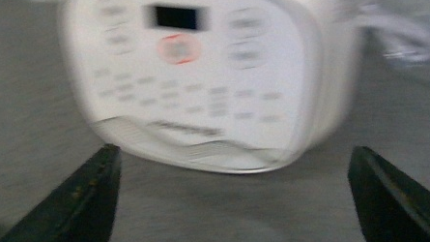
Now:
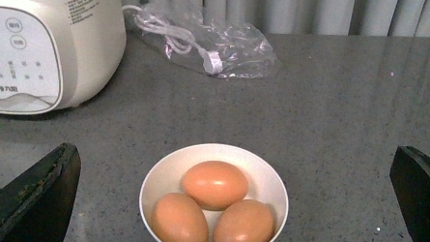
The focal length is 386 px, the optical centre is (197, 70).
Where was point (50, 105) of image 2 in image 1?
[272, 164]
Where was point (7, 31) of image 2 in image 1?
[230, 34]
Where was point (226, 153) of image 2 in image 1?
out of view
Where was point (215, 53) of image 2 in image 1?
out of view
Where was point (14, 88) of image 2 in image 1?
[215, 132]
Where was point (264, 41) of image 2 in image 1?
out of view
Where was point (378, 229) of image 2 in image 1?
out of view
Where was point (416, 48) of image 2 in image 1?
out of view
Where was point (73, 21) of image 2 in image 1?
[345, 17]
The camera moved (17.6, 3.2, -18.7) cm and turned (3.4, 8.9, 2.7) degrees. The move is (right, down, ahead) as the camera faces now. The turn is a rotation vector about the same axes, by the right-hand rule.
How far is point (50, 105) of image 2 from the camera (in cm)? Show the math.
In image 1: (272, 164)
Lens distortion: small
With the camera's turn undone = (272, 164) rotated by (-3.4, -8.9, -2.7) degrees = (217, 184)
Disparity in x = 217 - 50 = 167 px
Pixels from centre = 217 - 197 = 20 px
Depth = (focal length * move right - pixels from centre * move ahead) / disparity = (386 * 17.6 - 20 * (-18.7)) / 167 = (6793.6 - (-374)) / 167 = 7167.6 / 167 = 42.9 cm
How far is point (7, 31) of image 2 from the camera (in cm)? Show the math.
In image 1: (230, 34)
Lens distortion: small
With the camera's turn undone = (230, 34) rotated by (-3.4, -8.9, -2.7) degrees = (169, 57)
Disparity in x = 169 - 7 = 162 px
Pixels from centre = 169 - 197 = -28 px
Depth = (focal length * move right - pixels from centre * move ahead) / disparity = (386 * 17.6 - (-28) * (-18.7)) / 162 = (6793.6 - 523.6) / 162 = 6270 / 162 = 38.7 cm
